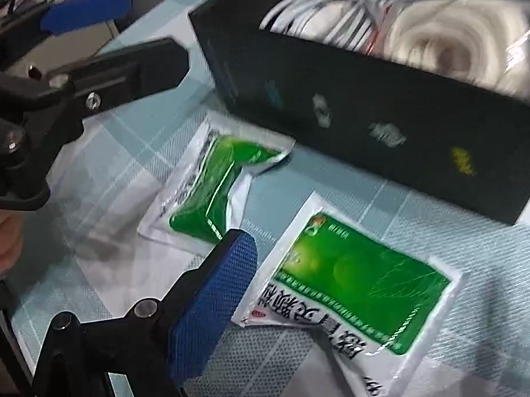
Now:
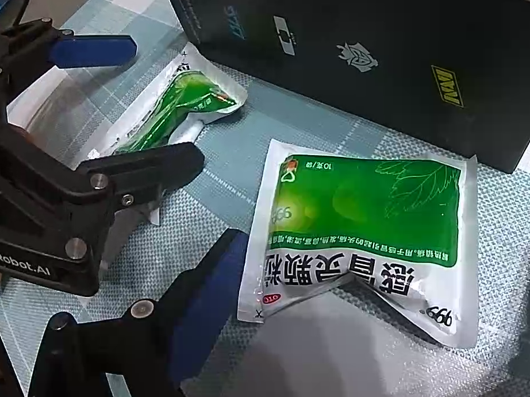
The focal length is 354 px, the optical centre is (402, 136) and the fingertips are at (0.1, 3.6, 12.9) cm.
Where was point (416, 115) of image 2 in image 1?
[436, 180]
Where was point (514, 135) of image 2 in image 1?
[515, 197]
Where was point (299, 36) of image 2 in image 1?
[334, 113]
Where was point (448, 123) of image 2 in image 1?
[462, 187]
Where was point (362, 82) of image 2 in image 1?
[390, 154]
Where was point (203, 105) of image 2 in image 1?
[253, 160]
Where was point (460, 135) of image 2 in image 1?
[472, 196]
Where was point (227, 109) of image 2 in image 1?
[271, 160]
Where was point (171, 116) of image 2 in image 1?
[229, 175]
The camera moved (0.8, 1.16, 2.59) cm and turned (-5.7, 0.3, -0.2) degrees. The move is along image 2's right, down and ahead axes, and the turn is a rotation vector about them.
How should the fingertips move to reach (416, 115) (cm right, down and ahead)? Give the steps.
In image 1: (436, 180)
Lens distortion: small
Without the rotation = (436, 180) rotated by (5.7, -0.3, 0.2) degrees = (434, 145)
Disparity in y = 145 − 115 = 30 px
Pixels from centre = 145 − 136 = 9 px
Depth = (focal length × move down − pixels from centre × move ahead) / disparity = (354 × 1.16 − 9 × 2.59) / 30 = (410.64 − 23.31) / 30 = 387.33 / 30 = 12.9 cm
Right of the camera = (x − centre x) × depth / focal length = (416 − 402) × 12.9 / 354 = 0.5 cm
Down from the camera = (y − centre y) × depth / focal length = (115 − 136) × 12.9 / 354 = -0.8 cm
From the fingertips = (right, down, depth) − fingertips = (0.5, -0.8, 12.9) − (0.1, 3.6, 12.9) = (0.4, -4.4, 0.0) cm
Between the fingers? no
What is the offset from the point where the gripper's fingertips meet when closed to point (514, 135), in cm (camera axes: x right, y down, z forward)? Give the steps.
In image 1: (515, 197)
Lens distortion: too large to triangulate
Depth by eye ≈ 11.3 cm
Right of the camera = (x − centre x) × depth / focal length = (514 − 402) × 11.3 / 354 = 3.6 cm
Down from the camera = (y − centre y) × depth / focal length = (135 − 136) × 11.3 / 354 = 0.0 cm
From the fingertips = (right, down, depth) − fingertips = (3.6, 0.0, 11.3) − (0.1, 3.6, 12.9) = (3.5, -3.6, -1.6) cm
Between the fingers? no
